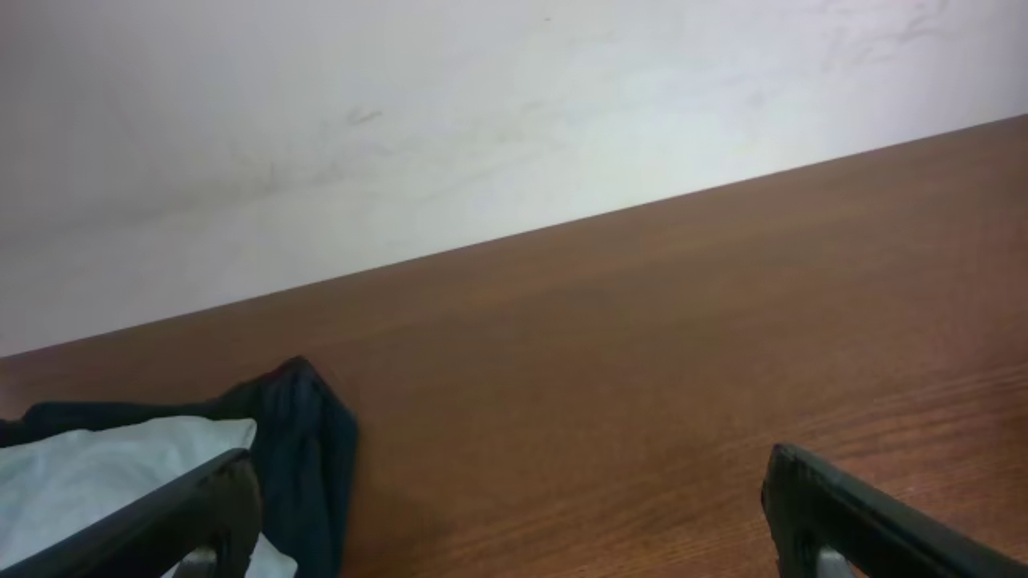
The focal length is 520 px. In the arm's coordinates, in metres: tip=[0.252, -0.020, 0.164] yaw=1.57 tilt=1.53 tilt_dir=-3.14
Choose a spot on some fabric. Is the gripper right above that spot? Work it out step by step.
Fabric: pixel (76, 474)
Spot straight below the gripper: below the image
Offset right in the image ≈ -0.209 m
Offset up in the image ≈ 0.094 m
Image right, in the arm's axes = (cos(yaw), sin(yaw)) = (cos(1.57), sin(1.57)) = (0.001, 1.000)
Image up, in the arm's axes = (-sin(yaw), cos(yaw)) = (-1.000, 0.001)
Move = offset right * image right + offset up * image up = -0.209 * (0.001, 1.000) + 0.094 * (-1.000, 0.001) = (-0.094, -0.209) m
Target = tip + move = (0.252, -0.020) + (-0.094, -0.209) = (0.158, -0.229) m
Distance to move = sqrt((-0.094)^2 + (-0.209)^2) = 0.229 m
Lined up (within 0.02 m)? 0.229 >= 0.02, so no
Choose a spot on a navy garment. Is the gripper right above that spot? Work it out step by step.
Navy garment: pixel (305, 442)
Spot straight below the gripper: below the image
Offset right in the image ≈ -0.159 m
Offset up in the image ≈ 0.176 m
Image right, in the arm's axes = (cos(yaw), sin(yaw)) = (cos(1.57), sin(1.57)) = (0.001, 1.000)
Image up, in the arm's axes = (-sin(yaw), cos(yaw)) = (-1.000, 0.001)
Move = offset right * image right + offset up * image up = -0.159 * (0.001, 1.000) + 0.176 * (-1.000, 0.001) = (-0.176, -0.159) m
Target = tip + move = (0.252, -0.020) + (-0.176, -0.159) = (0.076, -0.179) m
Distance to move = sqrt((-0.176)^2 + (-0.159)^2) = 0.237 m
Lined up (within 0.02 m)? 0.237 >= 0.02, so no
